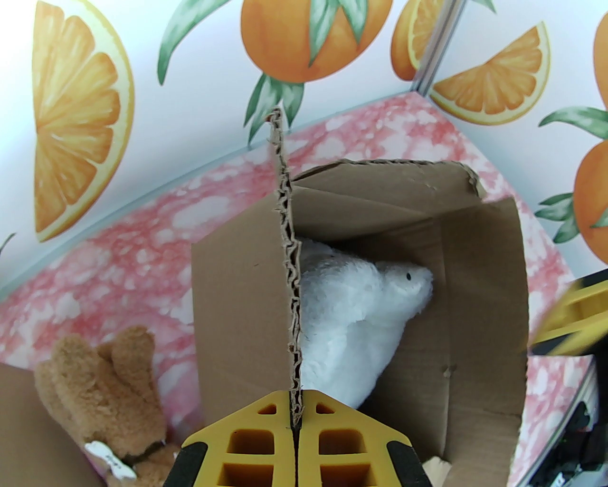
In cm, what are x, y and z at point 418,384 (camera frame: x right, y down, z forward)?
(9.4, 10.7, 21.5)

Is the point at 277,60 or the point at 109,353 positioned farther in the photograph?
the point at 277,60

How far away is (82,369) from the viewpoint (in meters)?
0.20

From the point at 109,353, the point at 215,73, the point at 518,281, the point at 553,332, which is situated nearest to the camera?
the point at 553,332

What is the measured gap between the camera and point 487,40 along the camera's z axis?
43.2cm

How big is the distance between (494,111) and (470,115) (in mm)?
68

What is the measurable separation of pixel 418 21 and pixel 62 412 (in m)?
0.78

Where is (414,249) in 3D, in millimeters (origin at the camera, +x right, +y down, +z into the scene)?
(88, 4, 226)

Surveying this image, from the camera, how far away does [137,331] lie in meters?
0.28

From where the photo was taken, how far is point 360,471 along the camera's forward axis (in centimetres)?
5.6

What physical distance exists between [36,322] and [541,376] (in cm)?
78.7

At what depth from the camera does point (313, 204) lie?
0.534ft

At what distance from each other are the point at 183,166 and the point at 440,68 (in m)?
0.58

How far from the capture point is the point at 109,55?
244 mm

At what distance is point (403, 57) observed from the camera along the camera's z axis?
1.745 ft

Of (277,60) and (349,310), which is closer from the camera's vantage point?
(349,310)

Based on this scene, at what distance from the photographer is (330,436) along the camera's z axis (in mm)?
68
